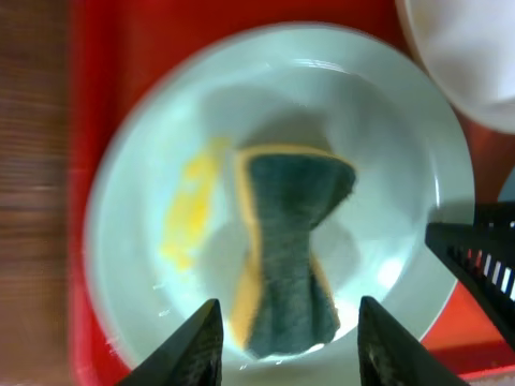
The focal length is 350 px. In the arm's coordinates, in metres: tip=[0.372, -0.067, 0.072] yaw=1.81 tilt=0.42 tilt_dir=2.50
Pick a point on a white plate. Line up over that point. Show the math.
White plate: at (307, 85)
Where the gripper would land: (236, 233)
Error right in the picture: about 0.035 m
Error up in the picture: about 0.071 m
Picture right, in the arm's axes = (cos(yaw), sin(yaw)) = (cos(1.81), sin(1.81)) = (-0.237, 0.972)
Picture up, in the arm's axes = (-sin(yaw), cos(yaw)) = (-0.972, -0.237)
Move = error right * picture right + error up * picture up = 0.035 * (-0.237, 0.972) + 0.071 * (-0.972, -0.237) = (-0.077, 0.017) m
New position = tip + move = (0.372, -0.067) + (-0.077, 0.017) = (0.295, -0.050) m
Length of the move = sqrt((-0.077)^2 + 0.017^2) = 0.079 m
Lined up before moving (within 0.02 m)? 0.079 >= 0.02, so no
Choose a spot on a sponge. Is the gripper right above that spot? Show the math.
Sponge: at (295, 180)
Where the gripper would land: (236, 233)
Error right in the picture: about 0.019 m
Error up in the picture: about 0.030 m
Picture right, in the arm's axes = (cos(yaw), sin(yaw)) = (cos(1.81), sin(1.81)) = (-0.237, 0.972)
Picture up, in the arm's axes = (-sin(yaw), cos(yaw)) = (-0.972, -0.237)
Move = error right * picture right + error up * picture up = 0.019 * (-0.237, 0.972) + 0.030 * (-0.972, -0.237) = (-0.034, 0.011) m
New position = tip + move = (0.372, -0.067) + (-0.034, 0.011) = (0.338, -0.056) m
Length of the move = sqrt((-0.034)^2 + 0.011^2) = 0.036 m
Lined up (within 0.02 m)? 0.036 >= 0.02, so no
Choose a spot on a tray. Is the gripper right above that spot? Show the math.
Tray: at (135, 35)
Where the gripper would land: (236, 233)
Error right in the picture: about -0.039 m
Error up in the picture: about 0.088 m
Picture right, in the arm's axes = (cos(yaw), sin(yaw)) = (cos(1.81), sin(1.81)) = (-0.237, 0.972)
Picture up, in the arm's axes = (-sin(yaw), cos(yaw)) = (-0.972, -0.237)
Move = error right * picture right + error up * picture up = -0.039 * (-0.237, 0.972) + 0.088 * (-0.972, -0.237) = (-0.076, -0.059) m
New position = tip + move = (0.372, -0.067) + (-0.076, -0.059) = (0.296, -0.126) m
Length of the move = sqrt((-0.076)^2 + (-0.059)^2) = 0.096 m
Lined up (within 0.02 m)? 0.096 >= 0.02, so no
